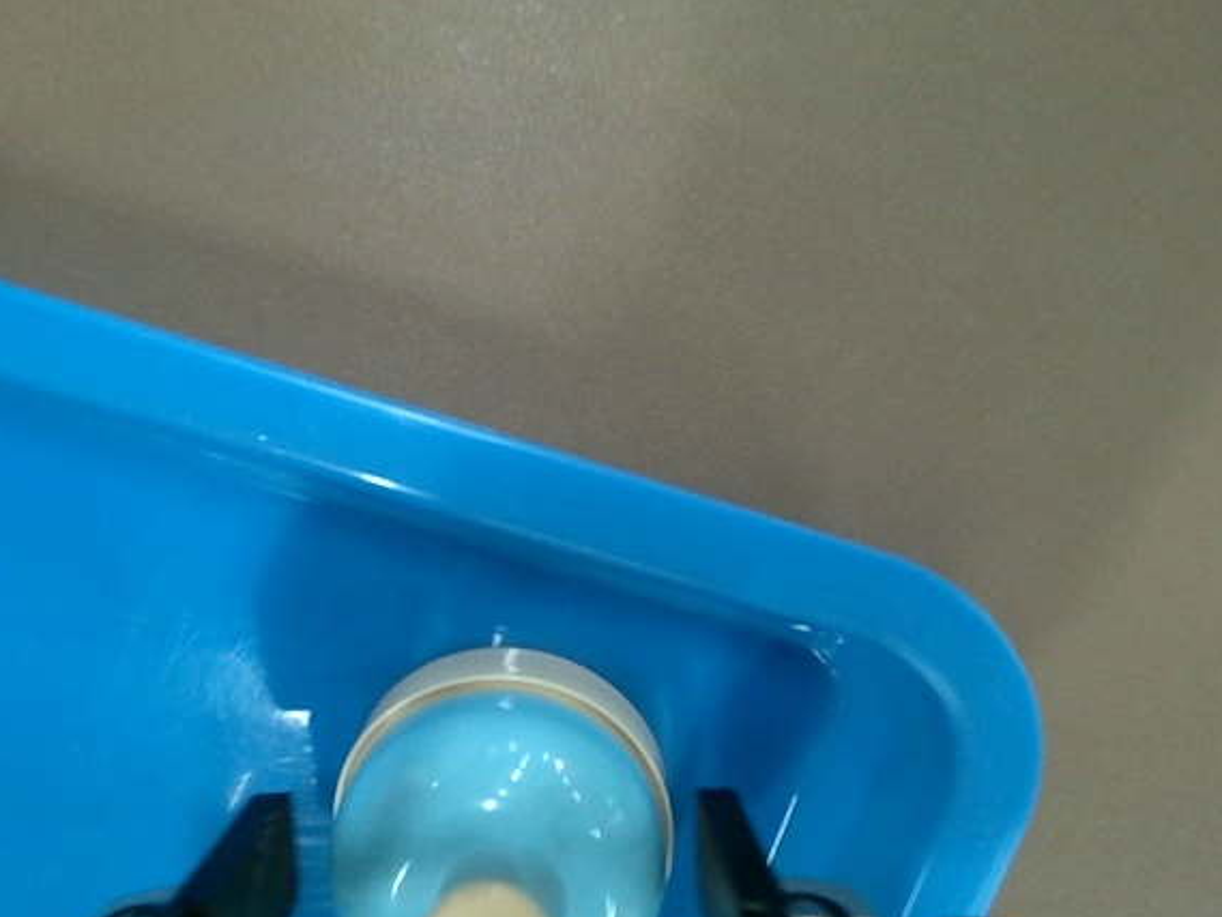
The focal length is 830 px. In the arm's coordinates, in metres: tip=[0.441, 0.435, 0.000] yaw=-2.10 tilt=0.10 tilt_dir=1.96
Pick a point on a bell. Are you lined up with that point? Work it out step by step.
Bell: pixel (503, 821)
Spot straight below the gripper: (493, 817)
Gap right in the image: about 0.006 m
Gap up in the image: about 0.018 m
Image right, in the arm's axes = (cos(yaw), sin(yaw)) = (cos(-2.10), sin(-2.10)) = (-0.505, -0.863)
Image up, in the arm's axes = (-sin(yaw), cos(yaw)) = (0.863, -0.505)
Move = gap right * image right + gap up * image up = 0.006 * (-0.505, -0.863) + 0.018 * (0.863, -0.505) = (0.013, -0.014) m
New position = tip + move = (0.441, 0.435) + (0.013, -0.014) = (0.454, 0.421) m
Distance to move = sqrt(0.013^2 + (-0.014)^2) = 0.019 m
Lined up (within 0.02 m)? 0.019 < 0.02, so yes
